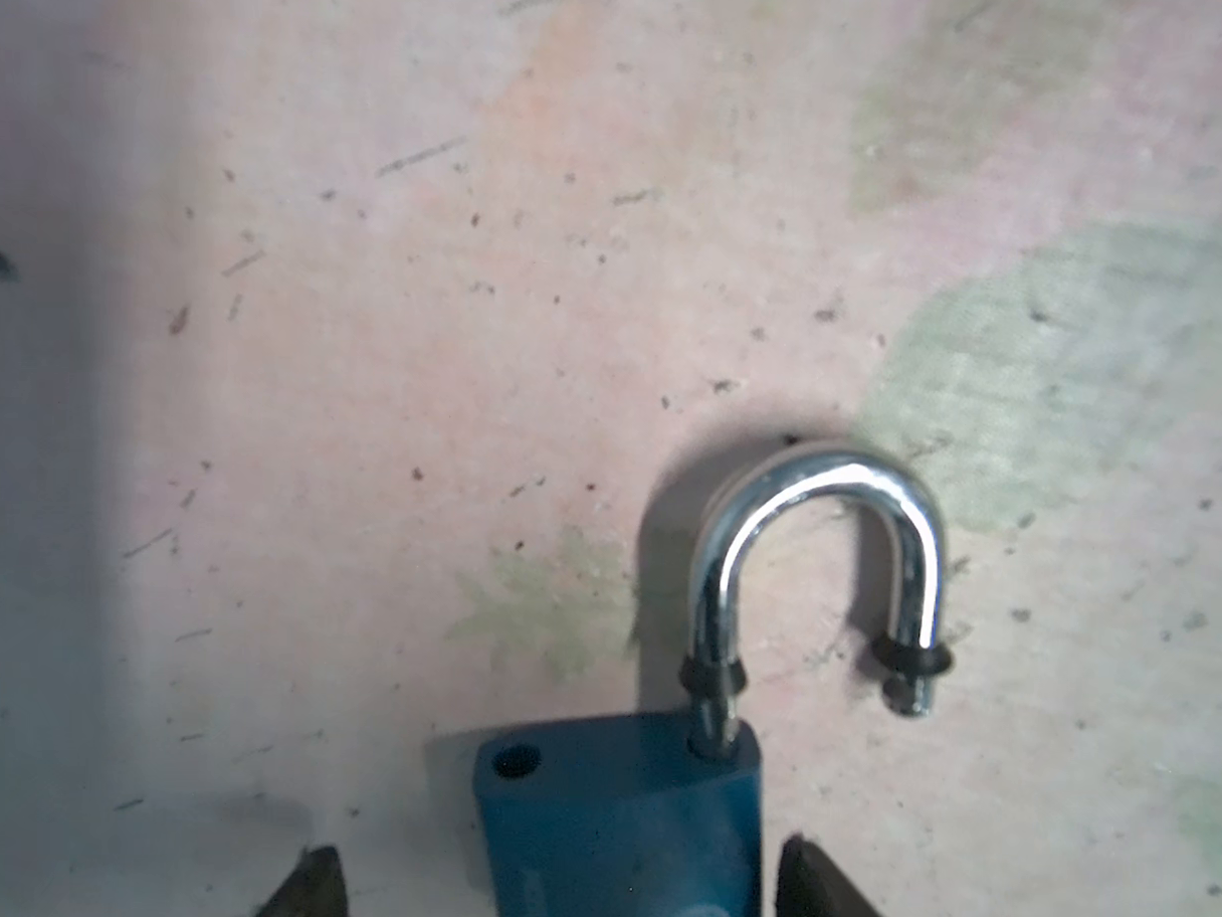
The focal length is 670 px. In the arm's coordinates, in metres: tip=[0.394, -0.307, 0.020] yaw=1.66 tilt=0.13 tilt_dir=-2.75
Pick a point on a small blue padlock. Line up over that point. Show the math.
Small blue padlock: at (620, 802)
Spot straight below the gripper: (551, 877)
Error right in the picture ≈ 0.008 m
Error up in the picture ≈ 0.016 m
Picture right, in the arm's axes = (cos(yaw), sin(yaw)) = (cos(1.66), sin(1.66)) = (-0.089, 0.996)
Picture up, in the arm's axes = (-sin(yaw), cos(yaw)) = (-0.996, -0.089)
Move = error right × picture right + error up × picture up = 0.008 × (-0.089, 0.996) + 0.016 × (-0.996, -0.089) = (-0.017, 0.007) m
New position = tip + move = (0.394, -0.307) + (-0.017, 0.007) = (0.377, -0.300) m
Distance to move = √((-0.017)² + 0.007²) = 0.018 m
Lined up already (within 0.02 m)? 0.018 < 0.02, so yes
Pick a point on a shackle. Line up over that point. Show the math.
Shackle: at (821, 468)
Spot straight below the gripper: (551, 877)
Error right in the picture ≈ 0.032 m
Error up in the picture ≈ 0.054 m
Picture right, in the arm's axes = (cos(yaw), sin(yaw)) = (cos(1.66), sin(1.66)) = (-0.089, 0.996)
Picture up, in the arm's axes = (-sin(yaw), cos(yaw)) = (-0.996, -0.089)
Move = error right × picture right + error up × picture up = 0.032 × (-0.089, 0.996) + 0.054 × (-0.996, -0.089) = (-0.057, 0.027) m
New position = tip + move = (0.394, -0.307) + (-0.057, 0.027) = (0.337, -0.280) m
Distance to move = √((-0.057)² + 0.027²) = 0.063 m
Lined up already (within 0.02 m)? 0.063 ≥ 0.02, so no
